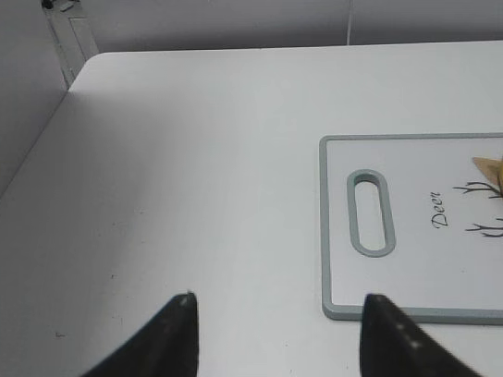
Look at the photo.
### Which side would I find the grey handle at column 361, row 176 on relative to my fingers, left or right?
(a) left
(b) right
b

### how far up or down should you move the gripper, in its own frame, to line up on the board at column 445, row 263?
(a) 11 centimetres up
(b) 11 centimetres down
b

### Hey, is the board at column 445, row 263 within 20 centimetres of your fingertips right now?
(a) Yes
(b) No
b

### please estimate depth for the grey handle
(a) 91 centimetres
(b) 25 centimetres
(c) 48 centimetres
c

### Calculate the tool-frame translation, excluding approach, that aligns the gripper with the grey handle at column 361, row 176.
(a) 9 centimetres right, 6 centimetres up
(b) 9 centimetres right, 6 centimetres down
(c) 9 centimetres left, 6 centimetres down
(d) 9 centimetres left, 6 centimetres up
b

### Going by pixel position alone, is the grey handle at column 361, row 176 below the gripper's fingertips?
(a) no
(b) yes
a

